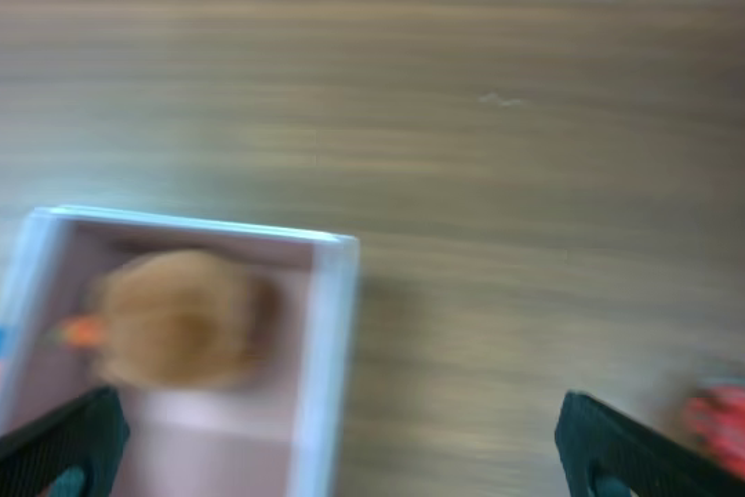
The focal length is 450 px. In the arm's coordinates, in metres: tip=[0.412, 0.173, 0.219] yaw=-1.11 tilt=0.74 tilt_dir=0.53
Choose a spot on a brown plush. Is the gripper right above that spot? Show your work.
Brown plush: pixel (175, 304)
Going straight down, the gripper lands at: (360, 398)
Error right in the picture ≈ -0.105 m
Error up in the picture ≈ 0.051 m
Picture right, in the arm's axes = (cos(yaw), sin(yaw)) = (cos(-1.11), sin(-1.11)) = (0.445, -0.896)
Picture up, in the arm's axes = (-sin(yaw), cos(yaw)) = (0.896, 0.445)
Move = error right × picture right + error up × picture up = -0.105 × (0.445, -0.896) + 0.051 × (0.896, 0.445) = (-0.001, 0.117) m
New position = tip + move = (0.412, 0.173) + (-0.001, 0.117) = (0.411, 0.290) m
Distance to move = √((-0.001)² + 0.117²) = 0.117 m
Lined up (within 0.02 m)? 0.117 ≥ 0.02, so no
